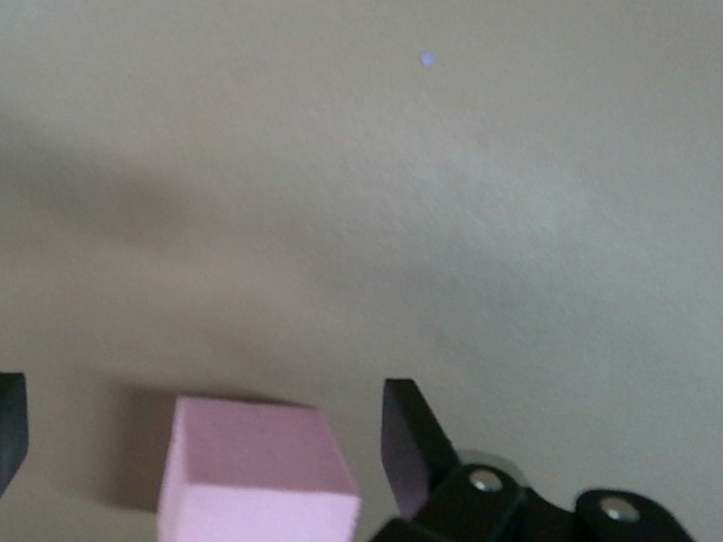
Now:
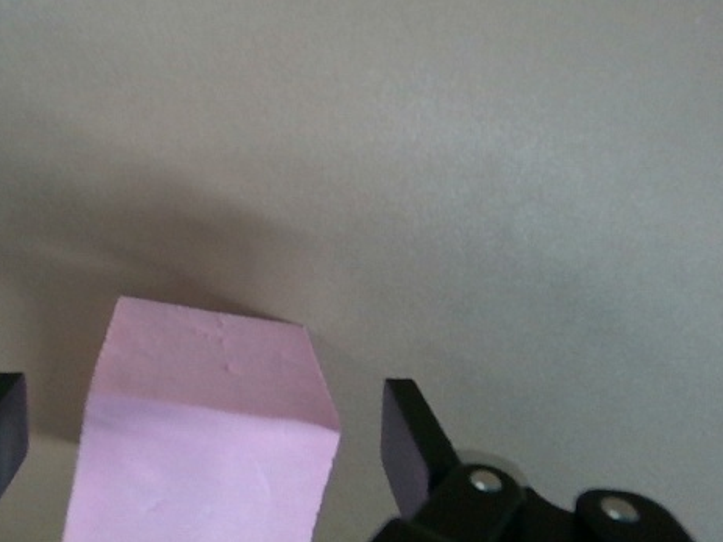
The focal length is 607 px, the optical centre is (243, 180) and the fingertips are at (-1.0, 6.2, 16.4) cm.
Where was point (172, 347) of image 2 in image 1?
[227, 438]
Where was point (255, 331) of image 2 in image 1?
[284, 418]
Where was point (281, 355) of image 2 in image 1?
[306, 436]
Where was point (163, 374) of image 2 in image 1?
[223, 462]
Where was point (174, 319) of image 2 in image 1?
[224, 413]
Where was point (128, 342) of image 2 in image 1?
[196, 438]
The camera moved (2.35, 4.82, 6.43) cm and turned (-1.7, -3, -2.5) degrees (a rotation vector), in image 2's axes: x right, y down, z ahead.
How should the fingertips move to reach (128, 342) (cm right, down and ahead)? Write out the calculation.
Same point in image 1: (196, 438)
Lens distortion: small
With the camera's turn undone = (196, 438) rotated by (1.7, 3, 2.5) degrees = (218, 415)
Disparity in x = 218 - 128 = 90 px
Pixels from centre = 218 - 243 = -25 px
Depth = (focal length · move right - pixels from centre · move ahead) / disparity = (607 · 2.35 - (-25) · 6.43) / 90 = (1426.45 - (-160.75)) / 90 = 1587.2 / 90 = 17.6 cm
Right of the camera = (x - centre x) · depth / focal length = (128 - 243) · 17.6 / 607 = -3.3 cm
Down from the camera = (y - centre y) · depth / focal length = (342 - 180) · 17.6 / 607 = 4.7 cm
Offset = (right, down, depth) - fingertips = (-3.3, 4.7, 17.6) - (-1.0, 6.2, 16.4) = (-2.3, -1.5, 1.2) cm
Between the fingers? maybe
